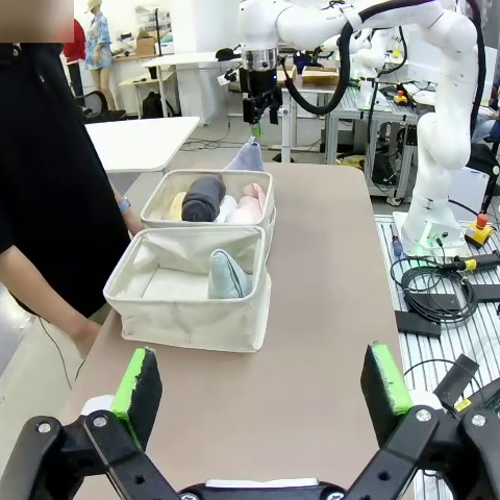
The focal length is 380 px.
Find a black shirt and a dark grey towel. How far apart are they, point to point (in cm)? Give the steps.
Black shirt: pixel (18, 177), depth ≈ 60.2 cm
Dark grey towel: pixel (201, 207), depth ≈ 78.5 cm
Offset across the image ≈ 33.4 cm
Depth offset = 78.5 - 60.2 = 18.3 cm
Straight-line distance = sqrt(offset across the image^2 + depth offset^2) = sqrt(33.4^2 + 18.3^2) = 38.1 cm
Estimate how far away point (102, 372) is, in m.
0.648
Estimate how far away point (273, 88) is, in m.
0.825
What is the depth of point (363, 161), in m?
2.945
